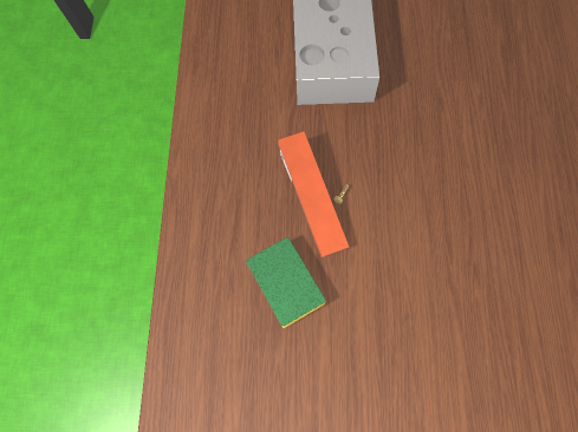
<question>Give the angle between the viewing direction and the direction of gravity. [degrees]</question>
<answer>20°</answer>
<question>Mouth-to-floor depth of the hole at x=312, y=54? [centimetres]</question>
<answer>1.1cm</answer>
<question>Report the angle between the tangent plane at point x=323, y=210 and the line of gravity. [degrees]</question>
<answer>81°</answer>
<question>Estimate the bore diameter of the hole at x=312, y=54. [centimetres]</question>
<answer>4.1cm</answer>
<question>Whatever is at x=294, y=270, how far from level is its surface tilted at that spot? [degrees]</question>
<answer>0°</answer>
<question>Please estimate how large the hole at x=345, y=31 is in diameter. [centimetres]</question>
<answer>1.8cm</answer>
